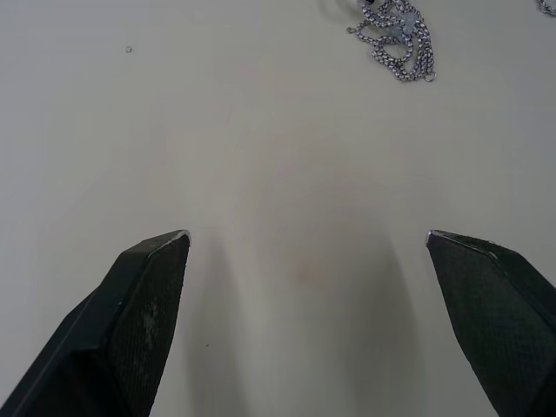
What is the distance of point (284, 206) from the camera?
0.129 metres

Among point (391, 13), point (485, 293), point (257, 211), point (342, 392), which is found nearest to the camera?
point (485, 293)

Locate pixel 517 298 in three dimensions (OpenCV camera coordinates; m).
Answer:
(0.045, 0.017, 0.063)

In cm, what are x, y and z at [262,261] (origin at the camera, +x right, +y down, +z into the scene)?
(-0.5, 1.9, 12.3)

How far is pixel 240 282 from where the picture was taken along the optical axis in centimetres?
12.1

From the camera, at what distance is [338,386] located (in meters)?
0.106

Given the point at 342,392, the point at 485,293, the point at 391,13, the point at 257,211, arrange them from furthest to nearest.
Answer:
the point at 391,13 → the point at 257,211 → the point at 342,392 → the point at 485,293

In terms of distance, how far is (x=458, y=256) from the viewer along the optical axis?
0.083 metres

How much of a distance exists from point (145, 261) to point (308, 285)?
0.062 meters

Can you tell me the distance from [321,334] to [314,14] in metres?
0.145

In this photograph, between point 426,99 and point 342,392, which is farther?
point 426,99

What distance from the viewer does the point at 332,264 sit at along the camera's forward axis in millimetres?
120

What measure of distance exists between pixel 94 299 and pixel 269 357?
0.067 metres

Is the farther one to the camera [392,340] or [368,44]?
[368,44]

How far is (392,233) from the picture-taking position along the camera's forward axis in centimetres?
12.1

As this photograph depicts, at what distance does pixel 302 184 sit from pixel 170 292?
0.067 meters

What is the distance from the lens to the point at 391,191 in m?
0.127

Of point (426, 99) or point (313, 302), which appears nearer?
point (313, 302)

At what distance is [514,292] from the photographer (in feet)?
0.209

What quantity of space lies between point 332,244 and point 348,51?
0.091 meters

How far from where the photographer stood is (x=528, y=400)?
0.199 ft

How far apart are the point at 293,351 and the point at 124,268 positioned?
6.5 cm

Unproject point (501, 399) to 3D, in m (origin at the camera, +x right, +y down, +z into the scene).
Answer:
(0.044, 0.038, 0.067)
